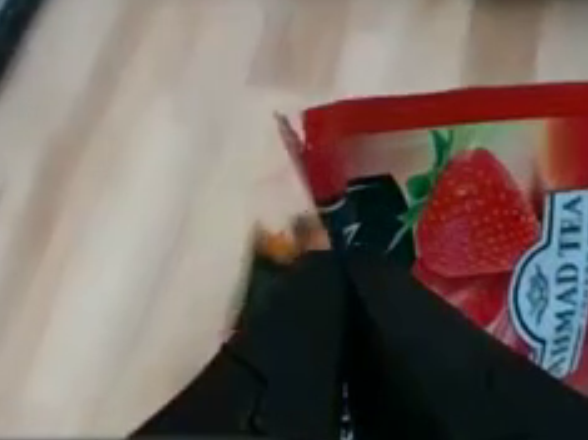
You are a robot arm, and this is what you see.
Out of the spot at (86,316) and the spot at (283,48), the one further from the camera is the spot at (283,48).
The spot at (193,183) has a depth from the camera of 48.1 centimeters.
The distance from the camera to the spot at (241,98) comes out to 50.7 centimeters.
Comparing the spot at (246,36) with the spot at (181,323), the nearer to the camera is the spot at (181,323).
